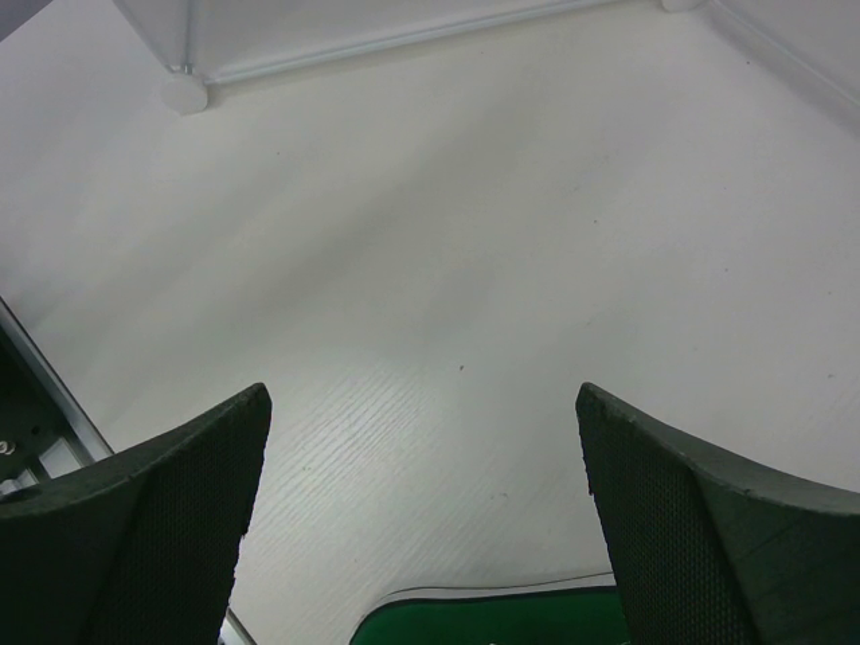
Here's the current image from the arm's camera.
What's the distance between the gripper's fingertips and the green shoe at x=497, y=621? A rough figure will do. ~18 centimeters.
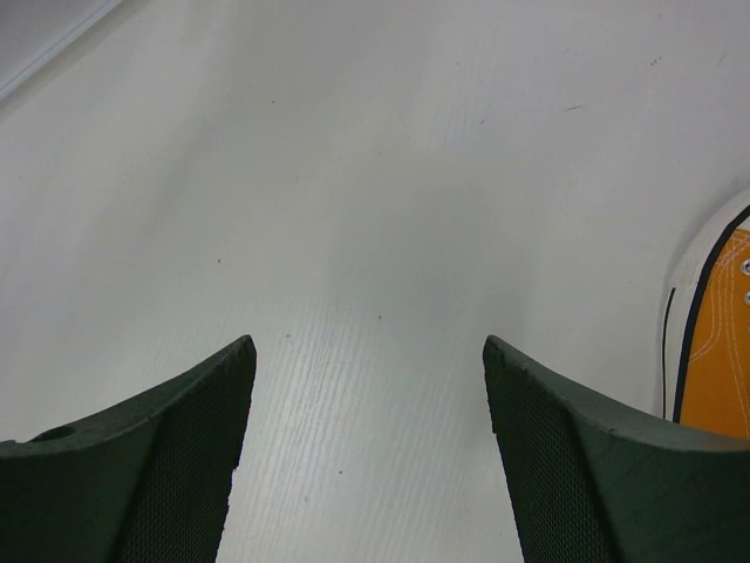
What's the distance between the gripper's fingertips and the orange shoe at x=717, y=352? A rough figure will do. ~20 centimeters.
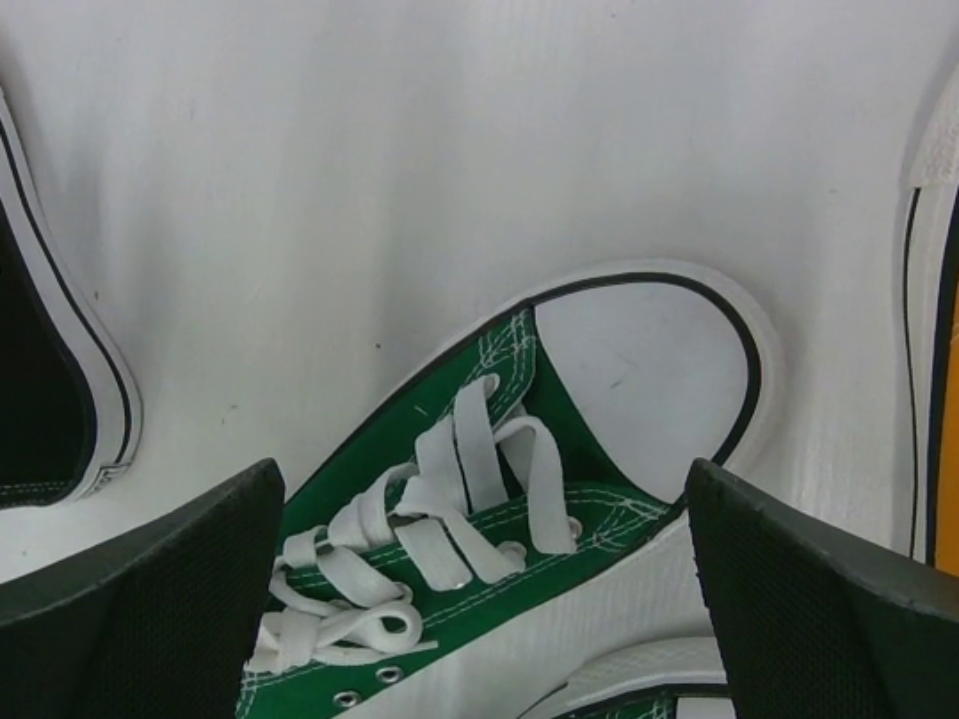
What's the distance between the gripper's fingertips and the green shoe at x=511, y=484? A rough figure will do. ~5 centimeters.
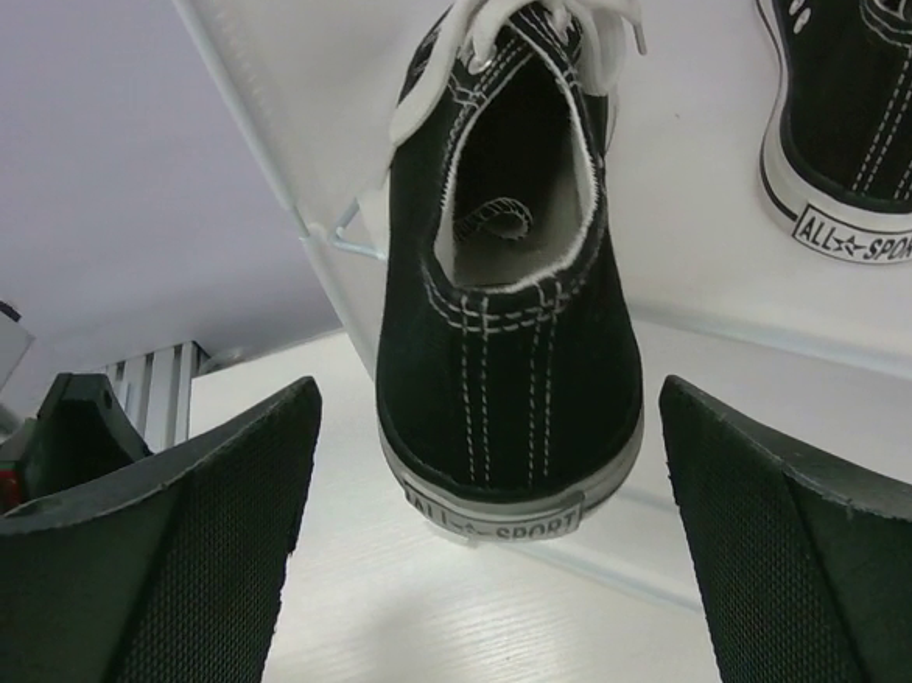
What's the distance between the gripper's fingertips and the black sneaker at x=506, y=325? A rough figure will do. ~6 centimeters.
